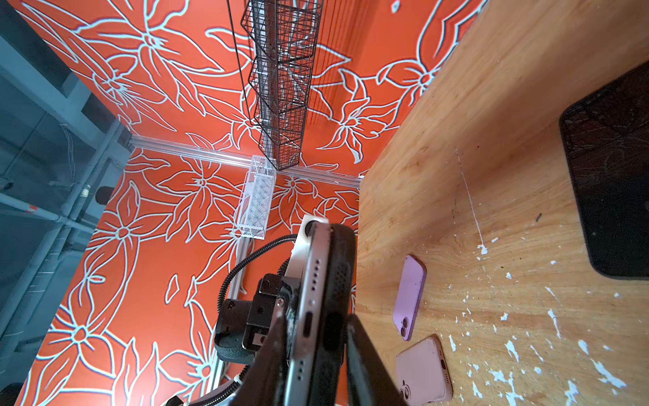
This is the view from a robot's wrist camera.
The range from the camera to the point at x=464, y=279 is 33.2 centimetres.
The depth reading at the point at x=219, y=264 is 81.5 centimetres.
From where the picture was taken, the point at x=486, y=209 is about 31.2 centimetres away.
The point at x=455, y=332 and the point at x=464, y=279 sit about 7.3 centimetres from each other.
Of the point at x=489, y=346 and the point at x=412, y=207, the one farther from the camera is the point at x=412, y=207.
